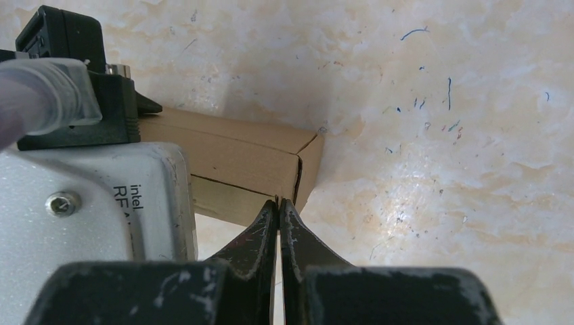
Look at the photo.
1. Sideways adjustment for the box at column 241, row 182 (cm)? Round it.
2 left
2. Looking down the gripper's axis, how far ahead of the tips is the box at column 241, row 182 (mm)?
16
